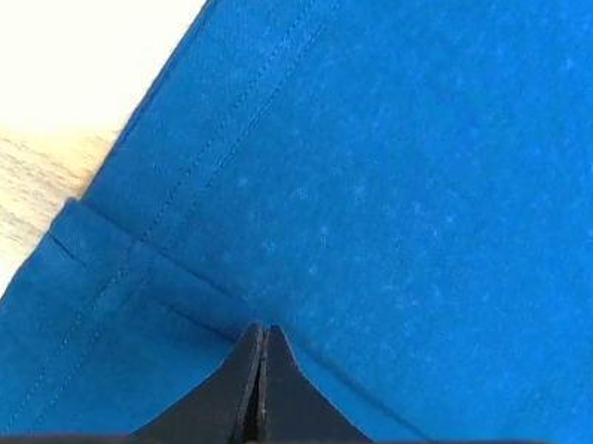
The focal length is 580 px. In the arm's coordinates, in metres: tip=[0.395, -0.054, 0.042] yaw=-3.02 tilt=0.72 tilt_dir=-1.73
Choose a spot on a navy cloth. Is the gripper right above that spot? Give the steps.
Navy cloth: pixel (443, 140)
Where the gripper would land: (246, 314)
Error right in the picture ≈ 0.061 m
Error up in the picture ≈ 0.051 m
Picture right, in the arm's axes = (cos(yaw), sin(yaw)) = (cos(-3.02), sin(-3.02)) = (-0.993, -0.121)
Picture up, in the arm's axes = (-sin(yaw), cos(yaw)) = (0.121, -0.993)
Move = error right · picture right + error up · picture up = 0.061 · (-0.993, -0.121) + 0.051 · (0.121, -0.993) = (-0.054, -0.058) m
Target = tip + move = (0.395, -0.054) + (-0.054, -0.058) = (0.341, -0.112) m
Distance to move = √((-0.054)² + (-0.058)²) = 0.079 m
Lined up (within 0.02 m)? 0.079 ≥ 0.02, so no
